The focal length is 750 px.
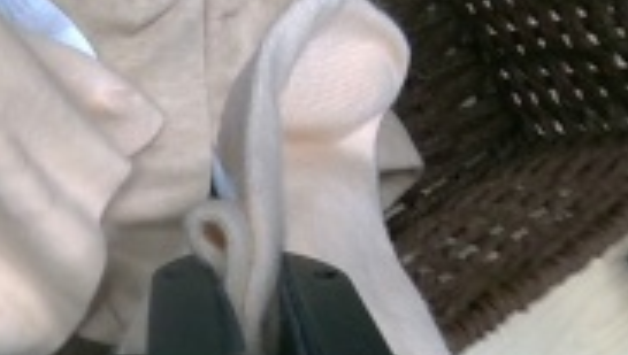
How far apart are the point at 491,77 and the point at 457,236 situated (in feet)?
0.33

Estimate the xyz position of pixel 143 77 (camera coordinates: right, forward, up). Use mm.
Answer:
(-62, 270, 36)

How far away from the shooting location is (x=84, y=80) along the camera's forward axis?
0.814ft

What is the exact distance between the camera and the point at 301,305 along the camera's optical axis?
0.10m

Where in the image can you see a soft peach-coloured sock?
[322, 115]

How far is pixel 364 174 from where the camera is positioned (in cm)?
16.8

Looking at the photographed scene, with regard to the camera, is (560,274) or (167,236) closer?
(560,274)

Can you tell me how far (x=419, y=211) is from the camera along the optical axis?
1.111 ft

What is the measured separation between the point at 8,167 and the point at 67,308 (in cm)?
5.2

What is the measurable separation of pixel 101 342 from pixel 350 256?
15.6cm

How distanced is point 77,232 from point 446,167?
178mm

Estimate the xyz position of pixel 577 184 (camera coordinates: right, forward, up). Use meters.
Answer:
(0.089, 0.282, -0.004)

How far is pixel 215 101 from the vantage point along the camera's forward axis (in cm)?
28.3

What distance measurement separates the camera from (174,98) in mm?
276

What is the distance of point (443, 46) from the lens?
1.159ft

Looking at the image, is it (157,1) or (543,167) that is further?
(543,167)

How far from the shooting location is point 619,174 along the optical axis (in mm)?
275
